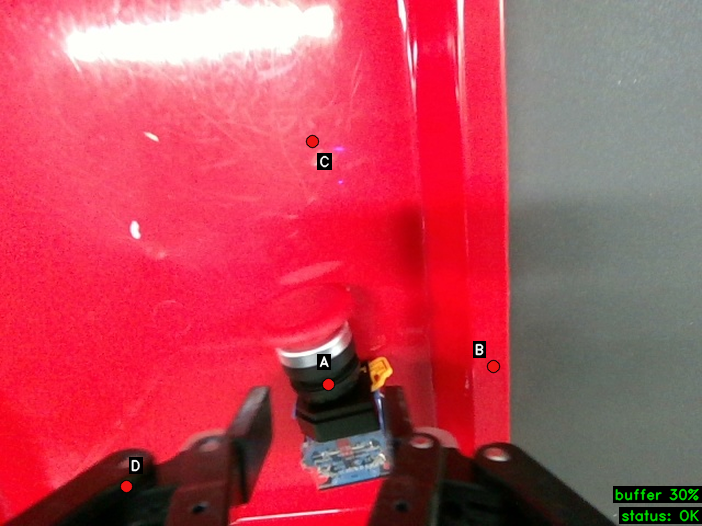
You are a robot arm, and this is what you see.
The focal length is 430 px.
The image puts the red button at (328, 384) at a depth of 15.4cm.
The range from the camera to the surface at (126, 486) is 10.0cm.
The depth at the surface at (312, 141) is 15.7cm.
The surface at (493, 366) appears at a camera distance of 15.3cm.
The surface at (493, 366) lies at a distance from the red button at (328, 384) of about 6.0cm.
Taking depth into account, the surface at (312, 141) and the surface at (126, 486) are 12.0cm apart.
